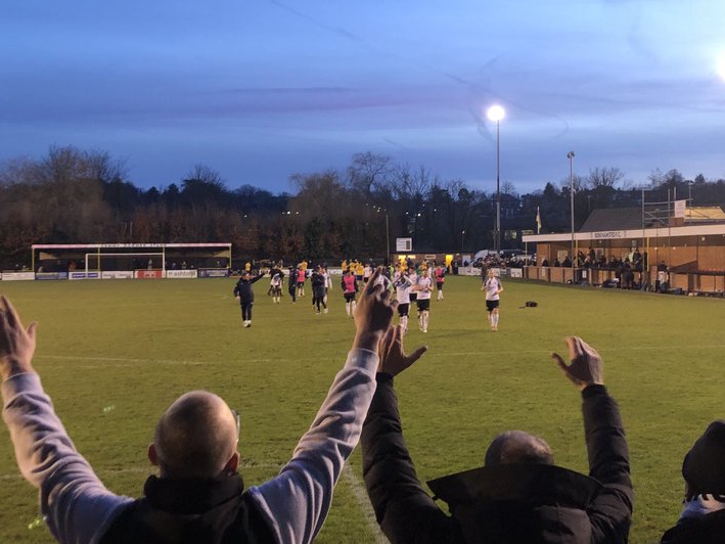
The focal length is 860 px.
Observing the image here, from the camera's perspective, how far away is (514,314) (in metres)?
27.3

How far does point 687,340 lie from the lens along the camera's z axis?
19.2 metres

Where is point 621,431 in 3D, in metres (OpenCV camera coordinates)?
(0.84, 0.52, 2.74)

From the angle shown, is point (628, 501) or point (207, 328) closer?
point (628, 501)

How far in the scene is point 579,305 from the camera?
31.0 meters

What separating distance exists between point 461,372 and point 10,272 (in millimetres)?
56147

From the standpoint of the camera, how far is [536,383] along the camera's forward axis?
529 inches

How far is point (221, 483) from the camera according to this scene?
7.08 feet

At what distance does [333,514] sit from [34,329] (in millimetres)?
4811

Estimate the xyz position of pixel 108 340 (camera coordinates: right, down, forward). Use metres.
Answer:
(-6.04, 1.62, 21.10)

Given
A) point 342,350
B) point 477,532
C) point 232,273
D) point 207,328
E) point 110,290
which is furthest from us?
point 232,273

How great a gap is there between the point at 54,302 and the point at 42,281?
26129 mm

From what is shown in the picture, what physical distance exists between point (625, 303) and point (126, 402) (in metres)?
23.5

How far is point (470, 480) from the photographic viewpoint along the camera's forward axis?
229 centimetres

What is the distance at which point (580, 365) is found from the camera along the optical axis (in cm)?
303

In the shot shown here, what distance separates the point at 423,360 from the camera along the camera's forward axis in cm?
1633

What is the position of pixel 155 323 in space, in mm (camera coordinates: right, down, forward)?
(-5947, 1491, 25401)

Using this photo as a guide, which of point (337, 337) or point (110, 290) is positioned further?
point (110, 290)

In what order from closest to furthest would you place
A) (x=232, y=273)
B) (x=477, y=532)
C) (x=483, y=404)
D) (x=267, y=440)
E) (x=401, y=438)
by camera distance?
(x=477, y=532)
(x=401, y=438)
(x=267, y=440)
(x=483, y=404)
(x=232, y=273)

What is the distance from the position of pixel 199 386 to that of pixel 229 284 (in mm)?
37411

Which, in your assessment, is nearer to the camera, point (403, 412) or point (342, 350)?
point (403, 412)

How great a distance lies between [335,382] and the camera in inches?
109

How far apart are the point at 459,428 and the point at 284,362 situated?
681 cm
